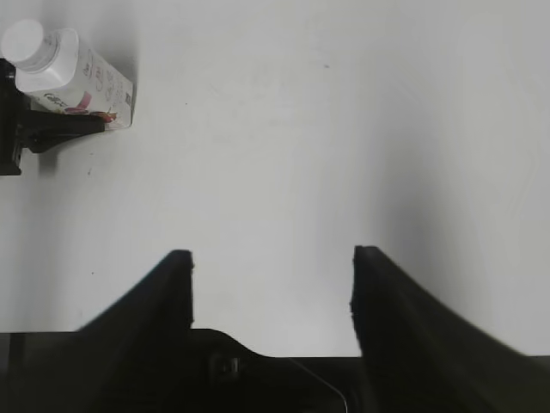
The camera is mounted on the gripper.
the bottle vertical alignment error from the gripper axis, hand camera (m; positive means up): 0.017
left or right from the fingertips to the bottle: left
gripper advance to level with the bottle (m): 0.266
